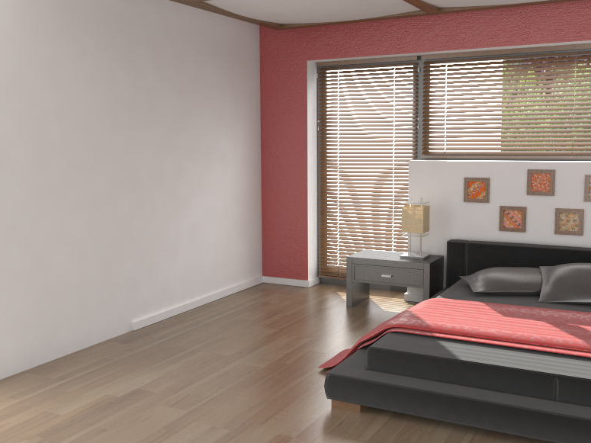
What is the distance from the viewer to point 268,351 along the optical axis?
4474 millimetres

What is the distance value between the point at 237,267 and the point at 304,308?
36.0 inches

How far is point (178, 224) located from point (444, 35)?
8.73 ft

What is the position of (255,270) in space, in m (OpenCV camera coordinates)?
(-0.38, 0.47, 6.51)

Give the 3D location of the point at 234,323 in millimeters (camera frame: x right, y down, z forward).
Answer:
(-464, 776, 5140)

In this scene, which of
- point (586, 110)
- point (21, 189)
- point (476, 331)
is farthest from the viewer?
point (586, 110)

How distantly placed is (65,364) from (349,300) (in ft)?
7.78

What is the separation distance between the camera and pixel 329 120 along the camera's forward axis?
6293 mm

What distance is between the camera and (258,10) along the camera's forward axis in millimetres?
4983

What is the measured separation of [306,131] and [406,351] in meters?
3.17

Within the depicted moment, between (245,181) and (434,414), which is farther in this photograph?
(245,181)

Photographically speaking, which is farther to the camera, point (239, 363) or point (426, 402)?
point (239, 363)

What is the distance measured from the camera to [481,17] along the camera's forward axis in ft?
17.8

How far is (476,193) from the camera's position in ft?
18.0

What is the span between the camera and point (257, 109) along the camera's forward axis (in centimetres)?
638

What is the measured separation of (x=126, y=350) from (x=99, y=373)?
459 millimetres

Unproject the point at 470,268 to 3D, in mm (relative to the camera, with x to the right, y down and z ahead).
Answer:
(1384, 373, 5387)

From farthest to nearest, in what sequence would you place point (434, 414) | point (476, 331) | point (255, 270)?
point (255, 270)
point (476, 331)
point (434, 414)

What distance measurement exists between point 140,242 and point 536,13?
11.4 feet

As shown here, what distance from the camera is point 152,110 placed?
5.03m

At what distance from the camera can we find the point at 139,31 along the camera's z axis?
4.86 metres

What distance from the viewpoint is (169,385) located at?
12.6 feet

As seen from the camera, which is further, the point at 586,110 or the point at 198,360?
the point at 586,110
